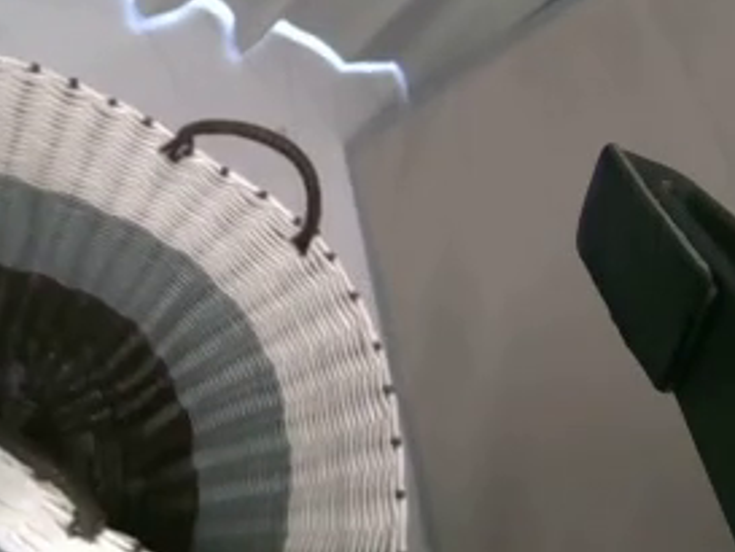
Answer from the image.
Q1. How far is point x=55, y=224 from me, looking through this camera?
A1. roughly 82.4 cm

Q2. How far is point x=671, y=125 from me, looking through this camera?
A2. roughly 116.7 cm

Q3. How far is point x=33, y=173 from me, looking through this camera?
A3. roughly 76.1 cm

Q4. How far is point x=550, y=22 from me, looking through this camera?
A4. roughly 133.3 cm

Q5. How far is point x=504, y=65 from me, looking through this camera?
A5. roughly 137.4 cm

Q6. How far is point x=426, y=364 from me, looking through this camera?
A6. roughly 137.3 cm

